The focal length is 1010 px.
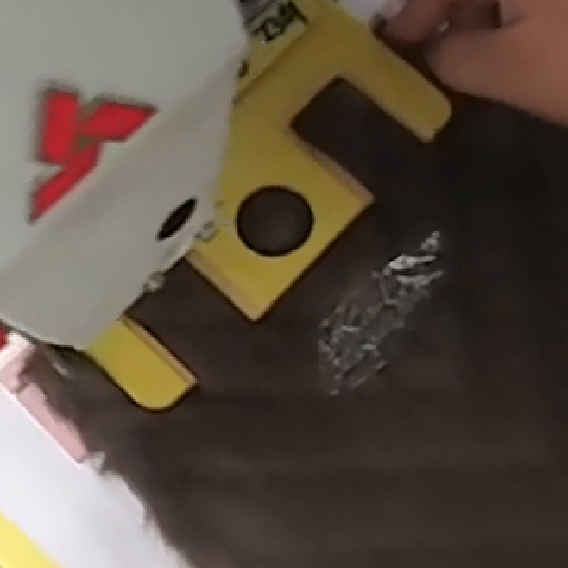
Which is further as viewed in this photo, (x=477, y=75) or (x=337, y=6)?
(x=337, y=6)

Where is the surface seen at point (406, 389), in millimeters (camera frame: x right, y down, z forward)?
(49, 42, 398)

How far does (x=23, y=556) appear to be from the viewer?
1.302 feet

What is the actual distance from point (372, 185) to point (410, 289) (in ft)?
0.156

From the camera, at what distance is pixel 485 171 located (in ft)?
1.367

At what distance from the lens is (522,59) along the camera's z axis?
387 mm

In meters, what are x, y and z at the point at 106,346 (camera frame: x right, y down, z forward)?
(-0.070, 0.025, 0.407)

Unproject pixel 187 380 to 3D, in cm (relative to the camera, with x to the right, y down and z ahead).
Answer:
(-3.8, 3.9, 40.6)

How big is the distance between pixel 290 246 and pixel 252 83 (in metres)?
0.074

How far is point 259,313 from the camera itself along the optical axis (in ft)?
1.362

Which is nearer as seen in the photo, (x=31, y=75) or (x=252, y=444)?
(x=31, y=75)

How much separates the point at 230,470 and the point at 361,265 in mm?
100

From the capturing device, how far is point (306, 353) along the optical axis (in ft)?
1.346

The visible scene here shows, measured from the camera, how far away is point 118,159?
24.3 cm

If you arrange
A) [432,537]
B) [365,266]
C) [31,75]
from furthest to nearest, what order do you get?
[365,266]
[432,537]
[31,75]

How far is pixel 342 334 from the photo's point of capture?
0.412m

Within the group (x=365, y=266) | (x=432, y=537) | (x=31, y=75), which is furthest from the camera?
(x=365, y=266)

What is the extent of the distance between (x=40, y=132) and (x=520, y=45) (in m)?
0.229

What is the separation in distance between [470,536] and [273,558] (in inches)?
2.99

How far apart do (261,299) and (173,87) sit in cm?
18.1

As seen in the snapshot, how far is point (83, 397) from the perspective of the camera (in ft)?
1.314

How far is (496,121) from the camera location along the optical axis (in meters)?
0.420
